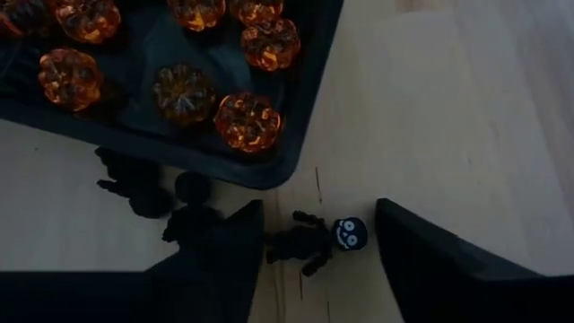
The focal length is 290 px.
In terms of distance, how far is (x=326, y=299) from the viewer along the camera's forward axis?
9.3 centimetres

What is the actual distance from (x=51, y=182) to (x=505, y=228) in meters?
0.158

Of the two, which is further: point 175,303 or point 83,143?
point 83,143

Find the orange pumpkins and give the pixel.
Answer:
(247, 121)

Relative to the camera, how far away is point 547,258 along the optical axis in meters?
0.094

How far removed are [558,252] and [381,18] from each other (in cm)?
10.3

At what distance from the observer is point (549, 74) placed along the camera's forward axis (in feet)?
0.353

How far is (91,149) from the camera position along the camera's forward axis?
105 mm

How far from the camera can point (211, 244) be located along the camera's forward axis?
2.76 inches

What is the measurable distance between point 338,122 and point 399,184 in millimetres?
30

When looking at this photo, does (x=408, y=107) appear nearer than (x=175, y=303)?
No

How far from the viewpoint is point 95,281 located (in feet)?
0.115

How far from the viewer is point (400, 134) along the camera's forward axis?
0.104 meters

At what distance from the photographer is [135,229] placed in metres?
0.099

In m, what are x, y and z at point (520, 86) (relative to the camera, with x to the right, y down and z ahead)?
(0.086, -0.029, 0.107)

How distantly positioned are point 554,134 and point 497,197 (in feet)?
0.107

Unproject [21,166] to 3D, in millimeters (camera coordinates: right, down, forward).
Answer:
(-98, 1, 105)

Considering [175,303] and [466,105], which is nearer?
[175,303]
